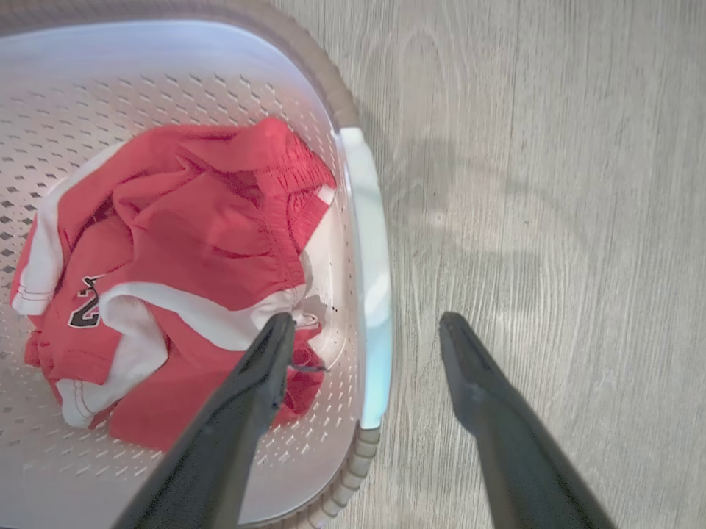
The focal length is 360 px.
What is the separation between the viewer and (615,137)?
10.62 inches

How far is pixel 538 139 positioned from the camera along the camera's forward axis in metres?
0.274

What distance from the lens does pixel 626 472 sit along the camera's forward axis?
0.303 m

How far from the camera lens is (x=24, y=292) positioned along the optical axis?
0.247 metres

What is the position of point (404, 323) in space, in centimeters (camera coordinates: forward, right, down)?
(29.8, 4.2, 4.9)

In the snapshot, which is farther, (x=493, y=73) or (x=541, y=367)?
(x=541, y=367)

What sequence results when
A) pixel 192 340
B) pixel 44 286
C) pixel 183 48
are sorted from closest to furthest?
pixel 183 48, pixel 192 340, pixel 44 286

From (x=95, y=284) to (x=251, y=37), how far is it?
7.30 inches

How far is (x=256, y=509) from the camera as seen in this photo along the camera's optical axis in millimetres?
171

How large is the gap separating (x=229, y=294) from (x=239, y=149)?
0.088m

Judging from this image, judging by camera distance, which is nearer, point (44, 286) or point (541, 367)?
point (44, 286)

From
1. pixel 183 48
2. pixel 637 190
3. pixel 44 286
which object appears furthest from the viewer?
pixel 637 190

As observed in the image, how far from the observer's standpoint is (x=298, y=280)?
247mm

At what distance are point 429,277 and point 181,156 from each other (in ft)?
0.651

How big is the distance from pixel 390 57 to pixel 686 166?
0.245 meters

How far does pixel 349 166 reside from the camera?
0.409 feet

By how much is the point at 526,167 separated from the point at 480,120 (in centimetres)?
5.1

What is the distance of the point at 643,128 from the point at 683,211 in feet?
0.242

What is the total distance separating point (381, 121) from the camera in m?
0.279

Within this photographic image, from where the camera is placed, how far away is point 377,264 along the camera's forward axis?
0.410ft

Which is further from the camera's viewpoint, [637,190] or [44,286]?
[637,190]

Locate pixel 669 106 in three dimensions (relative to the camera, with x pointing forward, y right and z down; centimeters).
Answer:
(26.3, 24.2, -12.1)

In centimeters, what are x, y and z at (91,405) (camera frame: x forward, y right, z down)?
(24.3, -17.6, 9.5)
